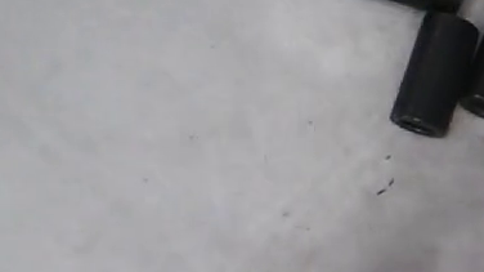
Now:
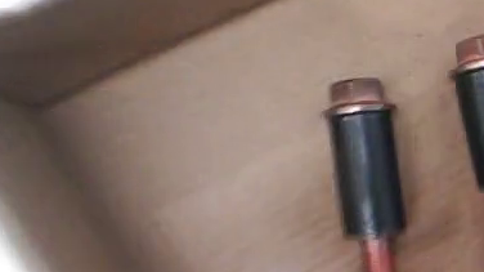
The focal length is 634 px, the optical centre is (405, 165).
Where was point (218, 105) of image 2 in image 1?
out of view
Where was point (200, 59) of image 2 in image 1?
out of view
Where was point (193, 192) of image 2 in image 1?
out of view
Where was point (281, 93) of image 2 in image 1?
out of view
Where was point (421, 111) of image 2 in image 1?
out of view
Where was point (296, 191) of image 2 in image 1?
out of view
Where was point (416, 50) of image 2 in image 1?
out of view
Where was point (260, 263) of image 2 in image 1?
out of view
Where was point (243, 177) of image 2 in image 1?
out of view
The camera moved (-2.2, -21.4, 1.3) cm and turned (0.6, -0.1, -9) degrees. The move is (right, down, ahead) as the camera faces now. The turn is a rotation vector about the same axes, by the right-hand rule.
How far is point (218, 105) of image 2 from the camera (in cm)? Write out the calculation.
Same point in image 1: out of view, so can't triangulate
Depth by eye ~ 19.9 cm
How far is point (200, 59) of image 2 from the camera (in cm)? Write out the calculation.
Same point in image 1: out of view, so can't triangulate
Depth by eye ~ 19.8 cm
